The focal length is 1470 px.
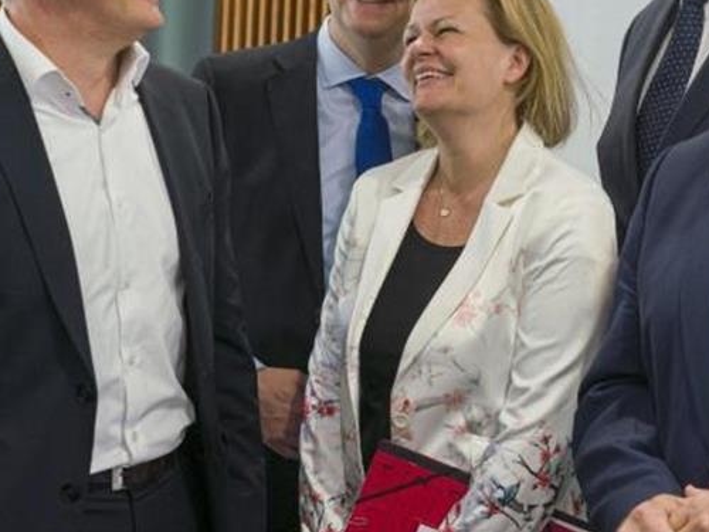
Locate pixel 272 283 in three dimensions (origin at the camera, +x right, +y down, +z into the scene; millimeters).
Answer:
(-166, 35, 3039)

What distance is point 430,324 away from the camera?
8.35 ft

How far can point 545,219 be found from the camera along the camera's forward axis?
8.23 feet

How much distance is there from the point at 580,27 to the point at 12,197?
373cm

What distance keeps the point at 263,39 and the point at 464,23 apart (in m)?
5.18

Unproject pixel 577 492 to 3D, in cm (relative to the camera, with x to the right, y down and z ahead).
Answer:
(39, 39, 252)

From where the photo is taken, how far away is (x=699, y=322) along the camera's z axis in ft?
6.21

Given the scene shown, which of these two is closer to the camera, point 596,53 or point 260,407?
point 260,407

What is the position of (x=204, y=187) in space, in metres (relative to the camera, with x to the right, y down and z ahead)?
(-0.26, -0.13, 2.56)

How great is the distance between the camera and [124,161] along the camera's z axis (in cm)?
242

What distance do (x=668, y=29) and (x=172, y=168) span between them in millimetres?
1021

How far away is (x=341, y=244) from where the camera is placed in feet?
9.13

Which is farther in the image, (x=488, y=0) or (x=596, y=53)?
(x=596, y=53)

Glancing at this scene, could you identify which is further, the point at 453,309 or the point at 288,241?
the point at 288,241

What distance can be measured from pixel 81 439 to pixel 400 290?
65 centimetres

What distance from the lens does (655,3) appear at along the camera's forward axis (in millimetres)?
2904

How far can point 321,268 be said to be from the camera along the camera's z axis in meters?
3.00

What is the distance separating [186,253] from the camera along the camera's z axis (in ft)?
8.03

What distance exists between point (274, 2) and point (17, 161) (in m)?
5.57

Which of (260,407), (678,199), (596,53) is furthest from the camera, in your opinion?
(596,53)

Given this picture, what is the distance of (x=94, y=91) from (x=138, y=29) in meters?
0.12

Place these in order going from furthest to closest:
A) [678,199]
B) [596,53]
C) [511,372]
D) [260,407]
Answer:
1. [596,53]
2. [260,407]
3. [511,372]
4. [678,199]

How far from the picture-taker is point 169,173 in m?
2.46
